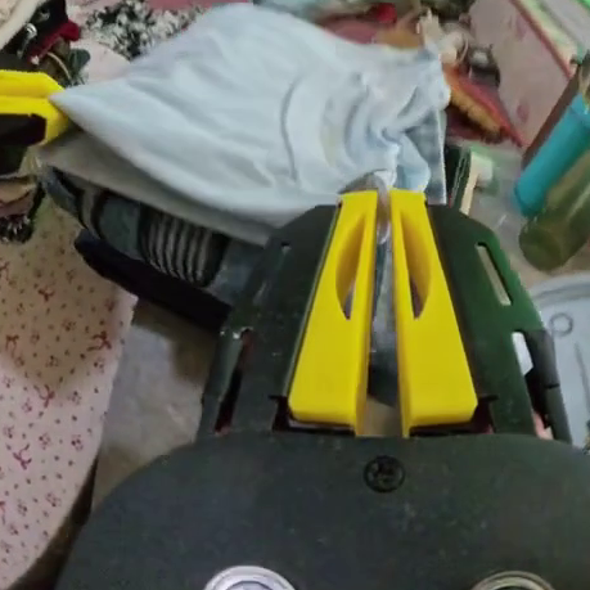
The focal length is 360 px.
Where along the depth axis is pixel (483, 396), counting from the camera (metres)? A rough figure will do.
0.06
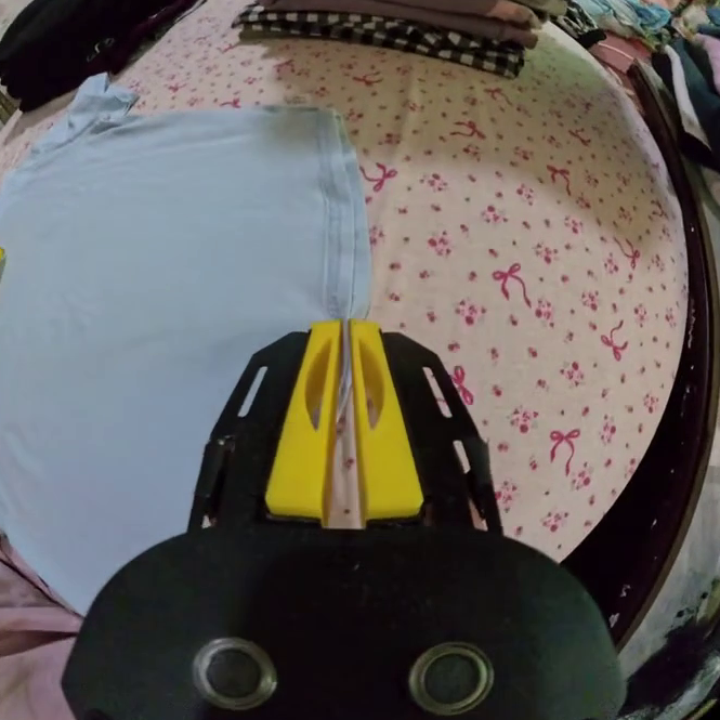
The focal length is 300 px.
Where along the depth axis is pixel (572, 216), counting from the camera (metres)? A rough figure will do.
0.20
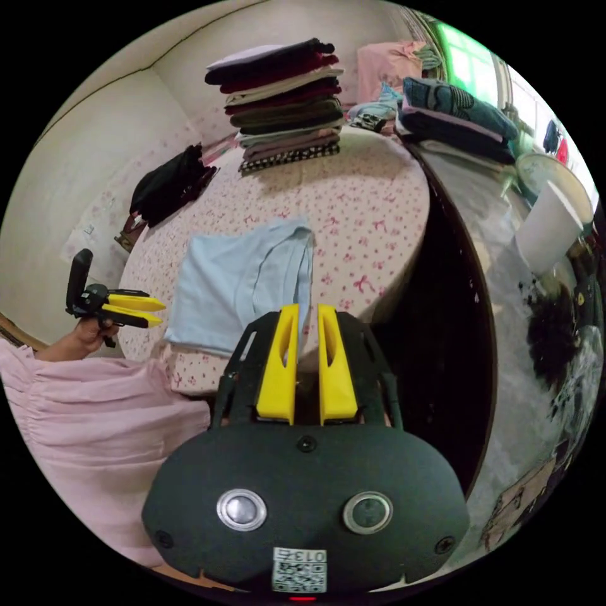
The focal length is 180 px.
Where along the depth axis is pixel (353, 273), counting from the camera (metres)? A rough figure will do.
0.26
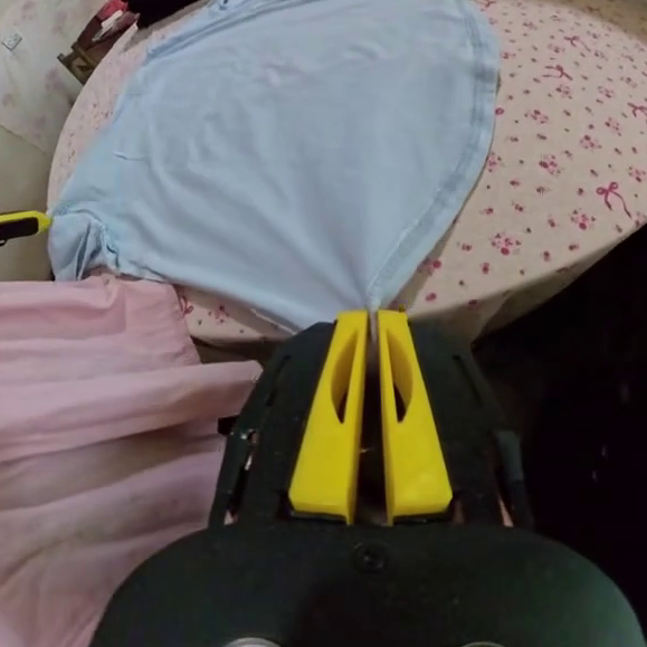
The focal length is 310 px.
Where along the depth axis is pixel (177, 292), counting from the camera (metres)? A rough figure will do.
0.28
